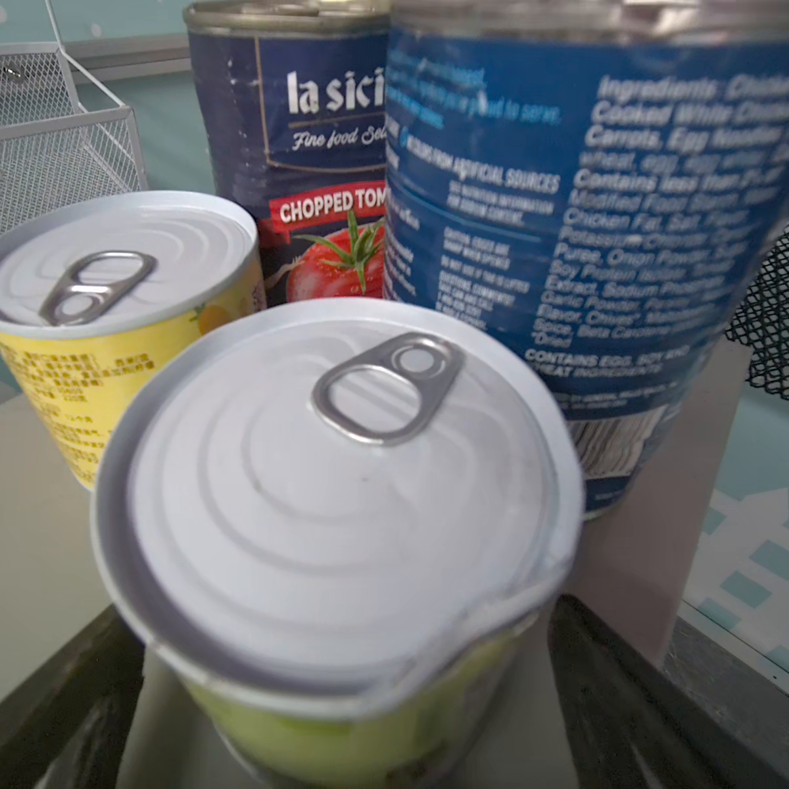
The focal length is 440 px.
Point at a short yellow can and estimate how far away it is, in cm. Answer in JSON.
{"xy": [91, 294], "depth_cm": 10.9}
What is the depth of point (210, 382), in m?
0.085
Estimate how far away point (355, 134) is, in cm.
12.5
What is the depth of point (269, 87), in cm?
11.5
